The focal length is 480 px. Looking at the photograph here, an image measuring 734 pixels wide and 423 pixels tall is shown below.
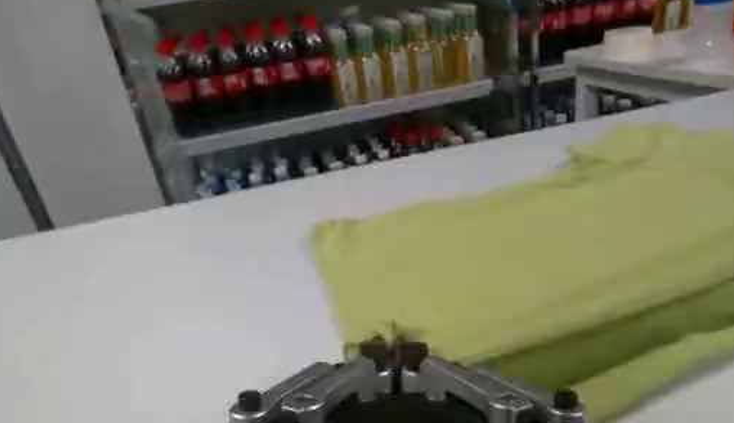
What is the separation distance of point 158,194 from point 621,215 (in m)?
1.81

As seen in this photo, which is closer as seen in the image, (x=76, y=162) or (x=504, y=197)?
(x=504, y=197)

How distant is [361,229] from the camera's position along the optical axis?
442mm

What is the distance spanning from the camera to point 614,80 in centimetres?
109.5

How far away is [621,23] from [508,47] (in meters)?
0.42

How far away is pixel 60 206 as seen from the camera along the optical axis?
5.995 ft

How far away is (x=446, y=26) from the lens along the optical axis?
4.301ft

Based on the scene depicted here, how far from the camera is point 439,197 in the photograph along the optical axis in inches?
19.07

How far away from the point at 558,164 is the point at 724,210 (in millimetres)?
173

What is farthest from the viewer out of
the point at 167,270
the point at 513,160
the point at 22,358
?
the point at 513,160

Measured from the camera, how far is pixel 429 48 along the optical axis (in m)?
1.31

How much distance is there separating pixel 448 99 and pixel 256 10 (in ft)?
2.15

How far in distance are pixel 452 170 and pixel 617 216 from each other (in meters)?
0.21

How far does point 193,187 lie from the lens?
4.756 ft

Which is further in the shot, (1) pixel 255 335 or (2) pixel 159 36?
(2) pixel 159 36

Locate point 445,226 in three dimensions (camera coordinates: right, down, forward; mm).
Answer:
(69, 14, 421)

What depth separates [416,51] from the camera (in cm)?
130.4

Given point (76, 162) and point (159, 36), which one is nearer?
point (159, 36)

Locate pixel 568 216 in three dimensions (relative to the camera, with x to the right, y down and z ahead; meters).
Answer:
(0.168, 0.005, 0.399)

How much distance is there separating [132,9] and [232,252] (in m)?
0.99

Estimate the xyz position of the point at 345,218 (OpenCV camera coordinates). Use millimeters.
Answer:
(-22, 7, 476)

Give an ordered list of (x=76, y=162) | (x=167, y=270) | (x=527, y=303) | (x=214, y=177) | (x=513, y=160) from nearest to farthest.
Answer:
(x=527, y=303), (x=167, y=270), (x=513, y=160), (x=214, y=177), (x=76, y=162)

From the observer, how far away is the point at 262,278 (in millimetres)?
395
